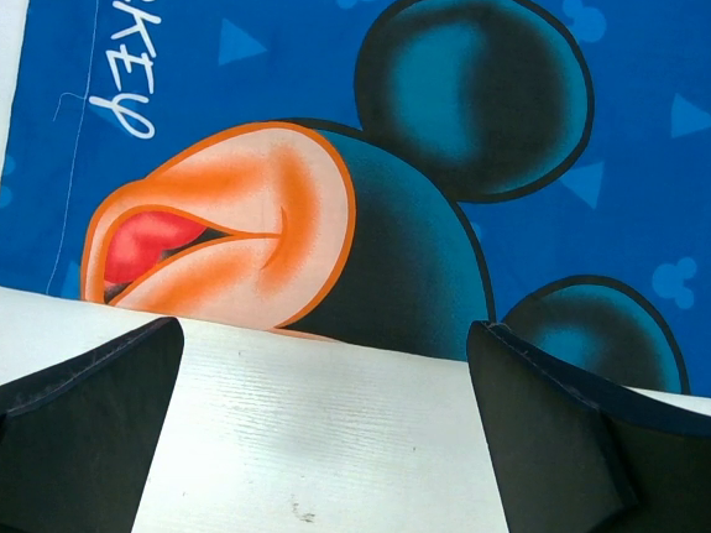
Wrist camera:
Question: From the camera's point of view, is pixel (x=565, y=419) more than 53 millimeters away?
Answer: yes

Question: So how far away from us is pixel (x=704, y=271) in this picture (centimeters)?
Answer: roughly 34 centimeters

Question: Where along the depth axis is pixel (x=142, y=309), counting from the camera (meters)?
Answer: roughly 0.31 meters

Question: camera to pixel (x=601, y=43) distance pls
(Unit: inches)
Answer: roughly 13 inches

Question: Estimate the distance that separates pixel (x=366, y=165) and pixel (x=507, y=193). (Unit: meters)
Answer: roughly 0.10 meters

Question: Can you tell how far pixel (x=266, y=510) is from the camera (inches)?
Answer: roughly 12 inches

